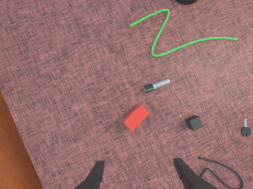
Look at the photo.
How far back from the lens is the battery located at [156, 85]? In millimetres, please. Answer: 353
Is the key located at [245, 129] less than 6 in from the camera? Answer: nope
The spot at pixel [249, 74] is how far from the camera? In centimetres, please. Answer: 38.9
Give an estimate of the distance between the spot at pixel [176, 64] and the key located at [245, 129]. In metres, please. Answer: 0.250
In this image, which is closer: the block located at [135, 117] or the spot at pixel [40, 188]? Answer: block located at [135, 117]
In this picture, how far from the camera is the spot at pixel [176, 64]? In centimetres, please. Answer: 37.8
